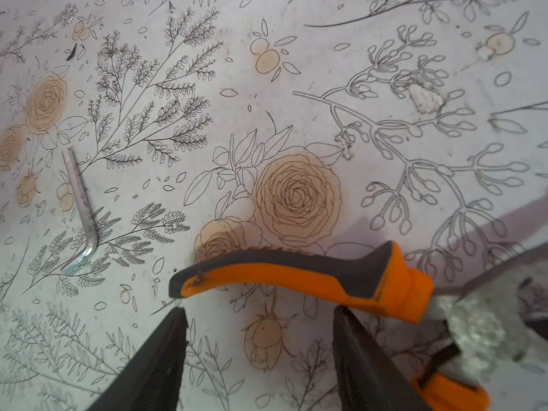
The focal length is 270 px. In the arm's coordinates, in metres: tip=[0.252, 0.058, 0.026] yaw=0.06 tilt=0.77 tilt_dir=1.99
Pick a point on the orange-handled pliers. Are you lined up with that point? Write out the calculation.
Orange-handled pliers: pixel (372, 284)
Spot straight below the gripper: (269, 311)
Offset right in the picture: about 0.040 m
Offset up in the picture: about 0.014 m
Picture right, in the arm's axes = (cos(yaw), sin(yaw)) = (cos(0.06), sin(0.06)) = (0.998, 0.060)
Picture up, in the arm's axes = (-sin(yaw), cos(yaw)) = (-0.060, 0.998)
Move = offset right * picture right + offset up * picture up = 0.040 * (0.998, 0.060) + 0.014 * (-0.060, 0.998) = (0.039, 0.016) m
New position = tip + move = (0.252, 0.058) + (0.039, 0.016) = (0.291, 0.074) m
Length of the move = sqrt(0.039^2 + 0.016^2) = 0.042 m
Lined up (within 0.02 m)? 0.042 >= 0.02, so no
